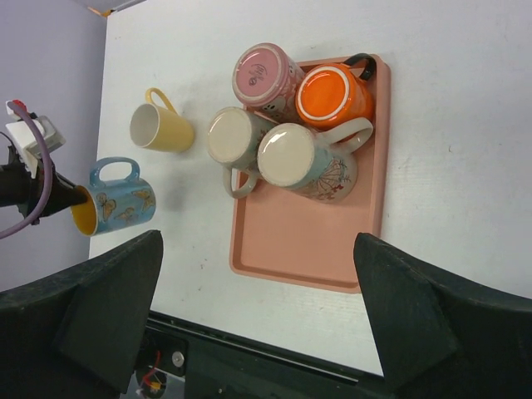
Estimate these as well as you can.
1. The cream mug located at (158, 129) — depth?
56.4 cm.
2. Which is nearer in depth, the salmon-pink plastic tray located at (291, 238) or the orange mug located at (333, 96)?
The orange mug.
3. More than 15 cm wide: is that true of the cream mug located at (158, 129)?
No.
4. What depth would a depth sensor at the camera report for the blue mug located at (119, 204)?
53.0 cm.
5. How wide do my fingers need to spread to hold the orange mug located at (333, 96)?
9.3 cm.
